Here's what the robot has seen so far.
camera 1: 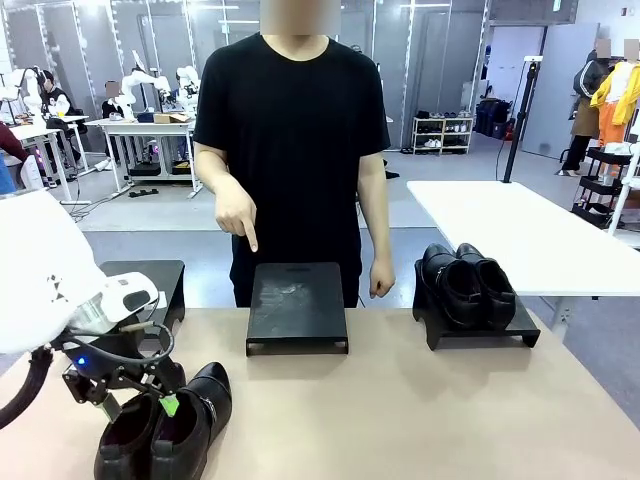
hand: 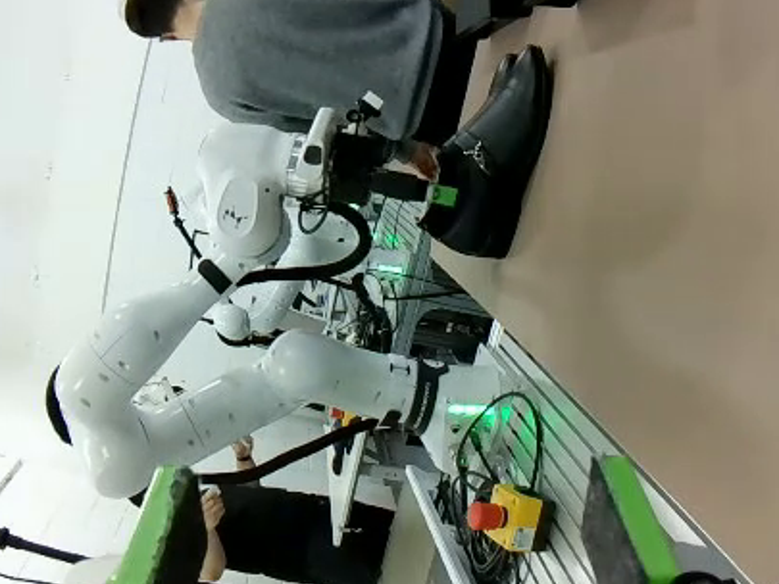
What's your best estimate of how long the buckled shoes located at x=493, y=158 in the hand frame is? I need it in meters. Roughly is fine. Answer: About 0.27 m.
